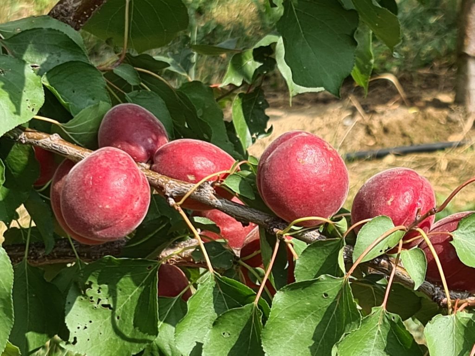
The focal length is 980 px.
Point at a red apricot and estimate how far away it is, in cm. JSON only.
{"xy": [302, 177], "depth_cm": 51.0}
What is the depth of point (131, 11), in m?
0.664
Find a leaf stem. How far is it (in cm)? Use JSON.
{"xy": [268, 271], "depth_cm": 49.3}
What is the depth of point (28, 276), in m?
0.613
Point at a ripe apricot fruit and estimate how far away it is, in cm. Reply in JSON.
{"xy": [105, 195], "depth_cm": 51.5}
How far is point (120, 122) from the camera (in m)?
0.561
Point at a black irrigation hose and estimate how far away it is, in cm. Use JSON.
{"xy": [402, 150], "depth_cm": 170.5}
